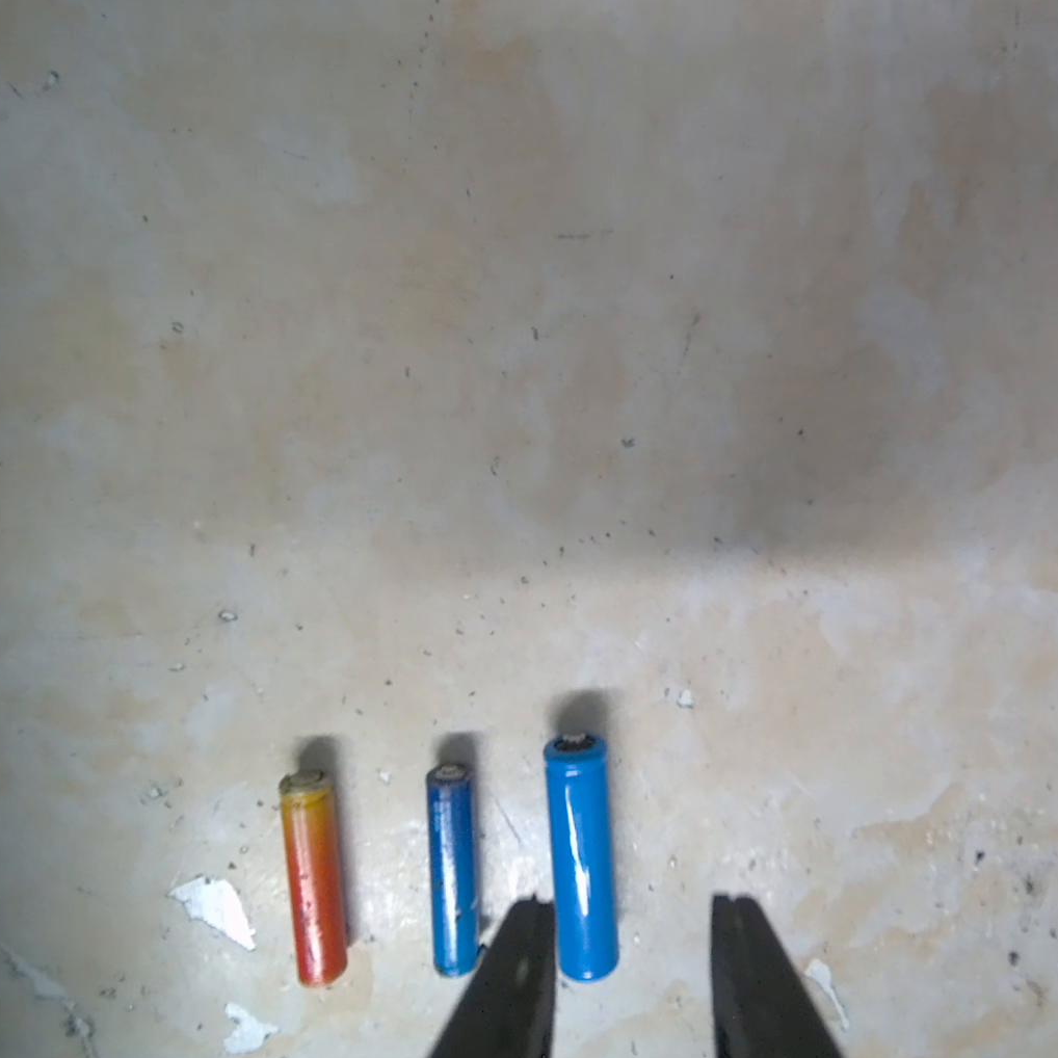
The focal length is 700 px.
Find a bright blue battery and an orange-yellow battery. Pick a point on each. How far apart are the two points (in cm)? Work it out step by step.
Bright blue battery: pixel (579, 786), depth ≈ 14.7 cm
Orange-yellow battery: pixel (309, 786), depth ≈ 14.8 cm
Difference in the image plane ≈ 5.7 cm
Depth difference = 14.8 - 14.7 = 0.1 cm
Distance = √(difference in the image plane² + depth difference²) = √(5.7² + 0.1²) = 5.7 cm
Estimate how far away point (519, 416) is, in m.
0.150
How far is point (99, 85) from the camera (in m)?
0.135
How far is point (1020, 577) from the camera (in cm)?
16.4
